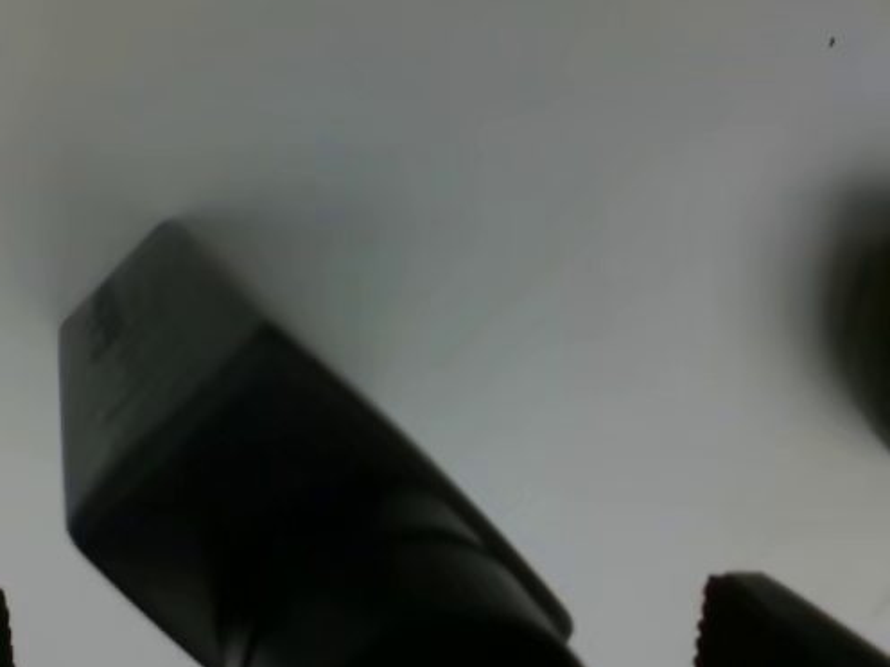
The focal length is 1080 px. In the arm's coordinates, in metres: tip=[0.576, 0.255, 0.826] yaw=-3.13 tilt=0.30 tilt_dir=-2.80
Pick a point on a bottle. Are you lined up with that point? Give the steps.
Bottle: pixel (279, 524)
Spot straight below the gripper: (355, 616)
Gap right in the image ≈ -0.007 m
Gap up in the image ≈ 0.009 m
Image right, in the arm's axes = (cos(yaw), sin(yaw)) = (cos(-3.13), sin(-3.13)) = (-1.000, -0.012)
Image up, in the arm's axes = (-sin(yaw), cos(yaw)) = (0.012, -1.000)
Move = gap right × image right + gap up × image up = -0.007 × (-1.000, -0.012) + 0.009 × (0.012, -1.000) = (0.007, -0.009) m
New position = tip + move = (0.576, 0.255) + (0.007, -0.009) = (0.583, 0.246) m
Length of the move = √(0.007² + (-0.009)²) = 0.011 m
Lined up (within 0.02 m)? 0.011 < 0.02, so yes
